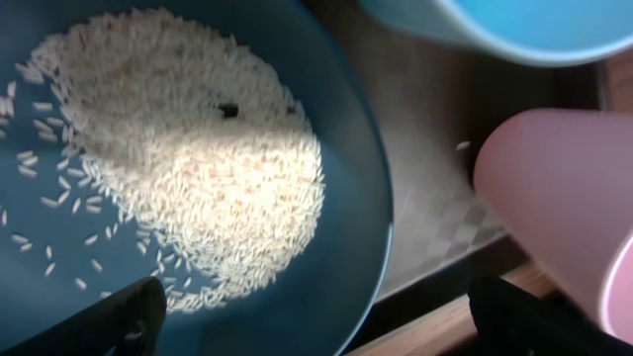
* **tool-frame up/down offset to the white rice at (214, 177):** Up: 0.9 cm
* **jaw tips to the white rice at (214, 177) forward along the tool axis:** 5.9 cm
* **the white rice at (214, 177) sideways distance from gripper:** Left: 4.6 cm
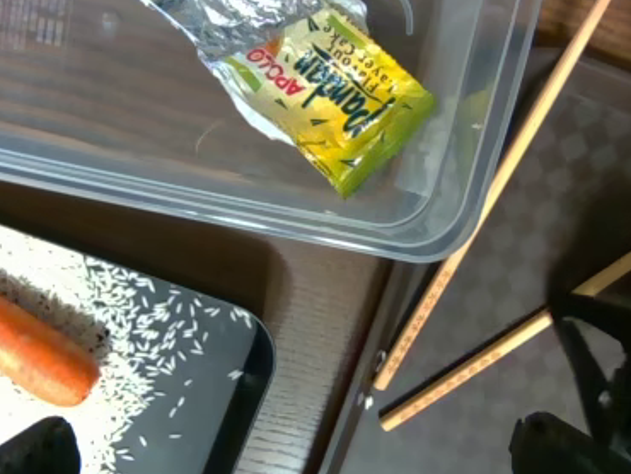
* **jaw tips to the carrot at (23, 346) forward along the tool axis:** 14.0 cm
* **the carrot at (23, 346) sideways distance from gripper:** Left: 12.8 cm
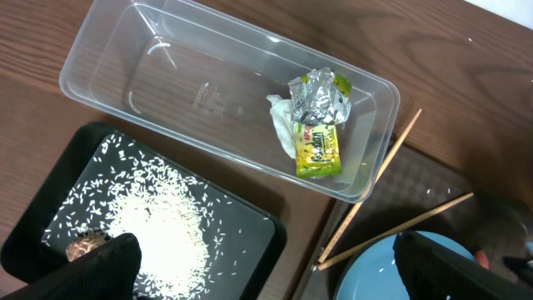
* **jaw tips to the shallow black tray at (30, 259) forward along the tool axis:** 15.3 cm
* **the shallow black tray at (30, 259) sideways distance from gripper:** Left: 27.7 cm
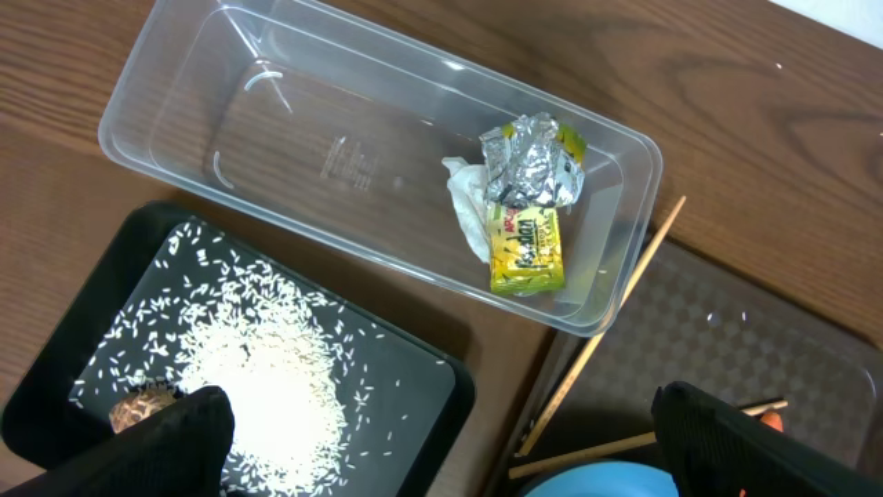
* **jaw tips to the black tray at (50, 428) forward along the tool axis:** 15.4 cm
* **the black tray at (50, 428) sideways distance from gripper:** Left: 27.8 cm
